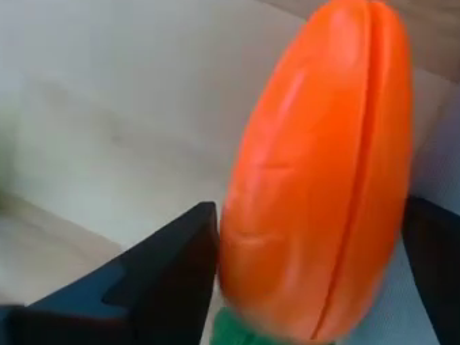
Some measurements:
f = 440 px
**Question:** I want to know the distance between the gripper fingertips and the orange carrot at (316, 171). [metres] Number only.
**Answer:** 0.033

